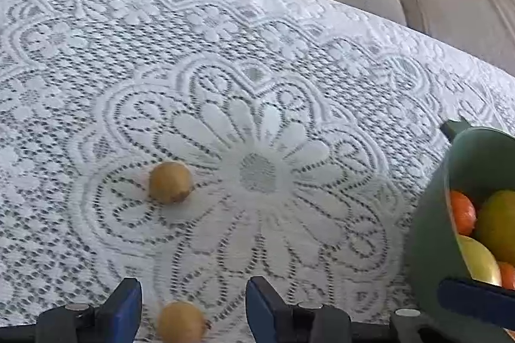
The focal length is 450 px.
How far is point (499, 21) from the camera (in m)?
0.651
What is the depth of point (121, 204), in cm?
28.3
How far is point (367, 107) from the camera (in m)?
0.399
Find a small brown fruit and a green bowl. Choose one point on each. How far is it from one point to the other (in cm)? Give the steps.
Small brown fruit: at (172, 183), depth ≈ 27.6 cm
Green bowl: at (483, 161), depth ≈ 31.4 cm
Offset across the image ≈ 25.6 cm
Depth offset = 31.4 - 27.6 = 3.8 cm
Straight-line distance = sqrt(offset across the image^2 + depth offset^2) = sqrt(25.6^2 + 3.8^2) = 25.9 cm
